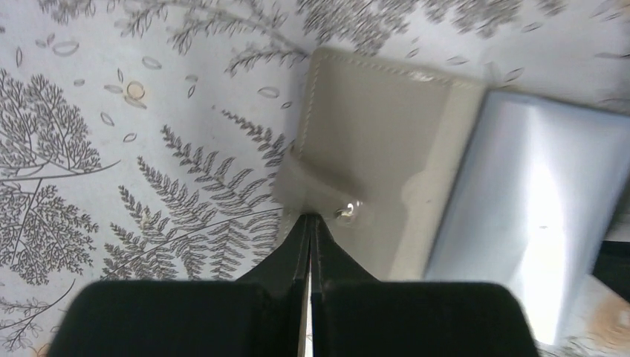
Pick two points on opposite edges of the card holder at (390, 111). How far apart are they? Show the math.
True size ≈ 7.6 cm
Edges: (295, 140), (451, 186)
Apparent size = √((451 - 295)² + (186 - 140)²) = 163 px
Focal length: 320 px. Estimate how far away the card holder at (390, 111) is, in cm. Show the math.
Depth = focal length × true size / apparent size = 320 × 7.6 / 163 = 14.9 cm
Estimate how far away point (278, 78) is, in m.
0.137
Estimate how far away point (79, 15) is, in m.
0.130
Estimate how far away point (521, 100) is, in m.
0.132
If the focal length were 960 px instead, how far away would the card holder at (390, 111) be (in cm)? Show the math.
Depth = focal length × true size / apparent size = 960 × 7.6 / 163 = 44.8 cm
